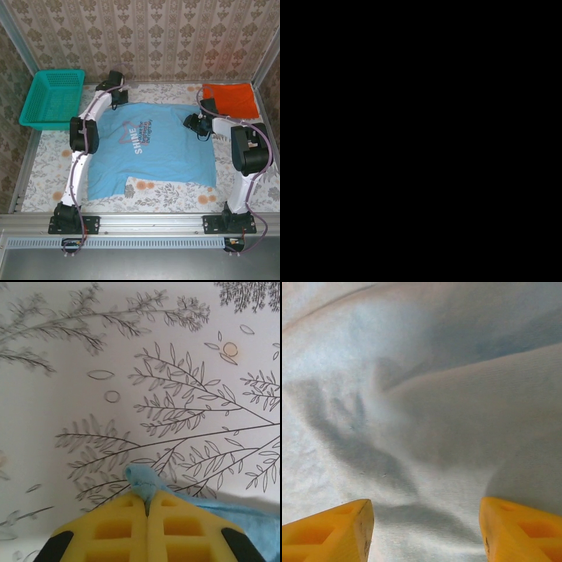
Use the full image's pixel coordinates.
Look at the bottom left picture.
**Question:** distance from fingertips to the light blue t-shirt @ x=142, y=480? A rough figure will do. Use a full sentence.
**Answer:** Right now, the light blue t-shirt @ x=142, y=480 is 0.01 m from the gripper tips.

